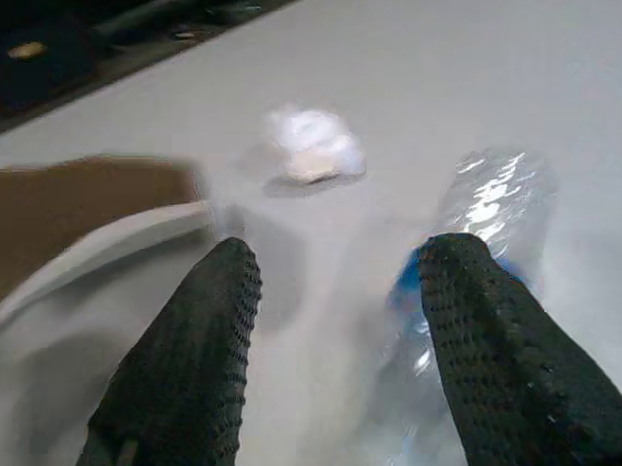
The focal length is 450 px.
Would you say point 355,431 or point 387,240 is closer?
point 355,431

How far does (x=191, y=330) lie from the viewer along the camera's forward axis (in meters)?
0.067

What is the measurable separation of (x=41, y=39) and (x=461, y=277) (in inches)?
40.67

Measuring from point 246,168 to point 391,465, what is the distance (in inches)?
9.67

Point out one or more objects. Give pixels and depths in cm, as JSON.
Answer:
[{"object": "bottle", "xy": [485, 207], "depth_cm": 25.5}]

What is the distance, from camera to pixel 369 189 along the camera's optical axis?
313 millimetres

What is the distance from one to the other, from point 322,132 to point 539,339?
261 millimetres

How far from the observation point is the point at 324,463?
191 mm

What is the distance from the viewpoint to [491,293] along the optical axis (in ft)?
0.236

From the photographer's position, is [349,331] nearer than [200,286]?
No

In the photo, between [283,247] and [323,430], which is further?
[283,247]

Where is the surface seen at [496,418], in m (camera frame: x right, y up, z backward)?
(0.027, -0.027, -0.066)

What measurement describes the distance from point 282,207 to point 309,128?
0.058 metres

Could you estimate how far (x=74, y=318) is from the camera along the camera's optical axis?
0.281 meters

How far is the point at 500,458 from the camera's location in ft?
0.214

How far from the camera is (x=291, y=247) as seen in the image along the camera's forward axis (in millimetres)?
291

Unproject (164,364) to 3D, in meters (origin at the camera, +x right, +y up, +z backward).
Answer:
(-0.020, -0.018, -0.062)

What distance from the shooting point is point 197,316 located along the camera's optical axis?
0.070 meters
